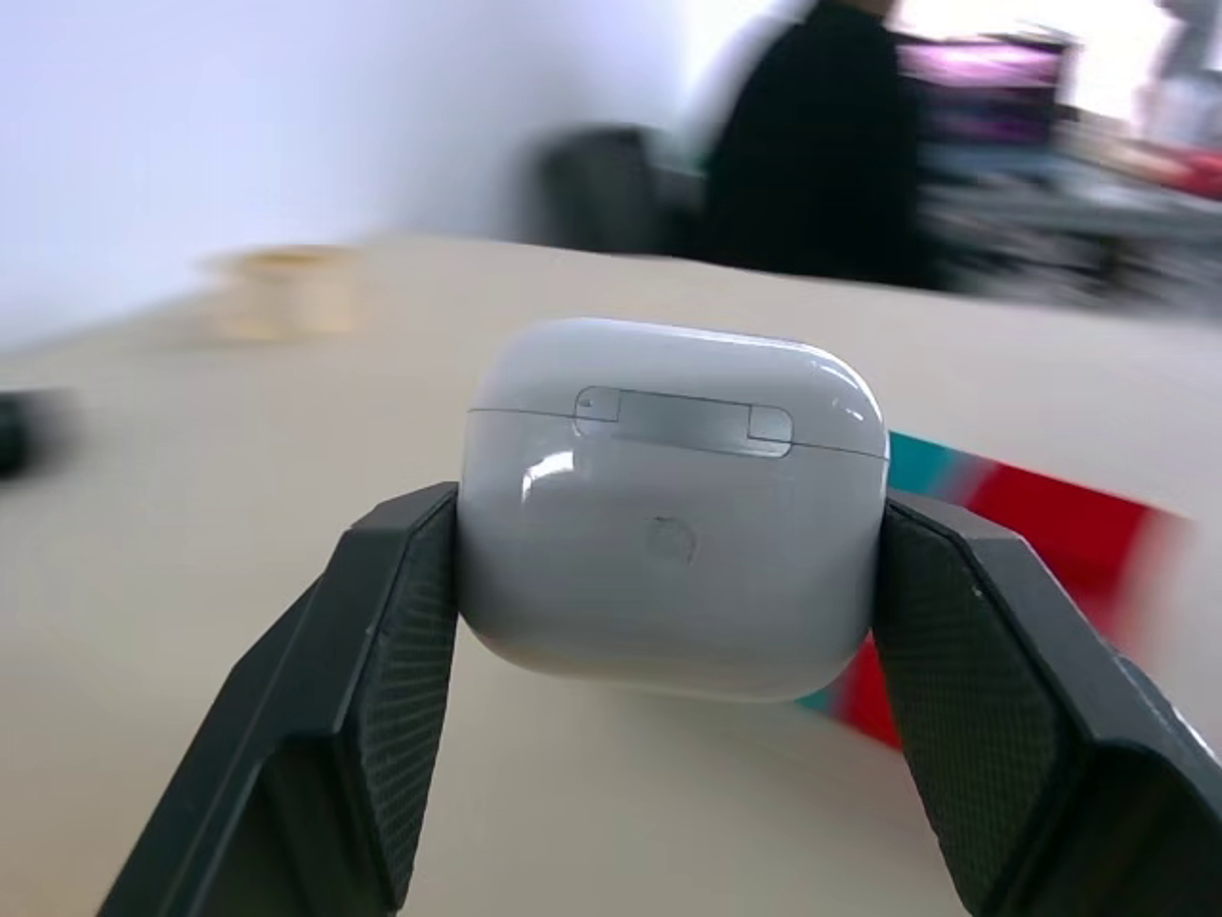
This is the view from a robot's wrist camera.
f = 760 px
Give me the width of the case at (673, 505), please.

around 5.1 cm

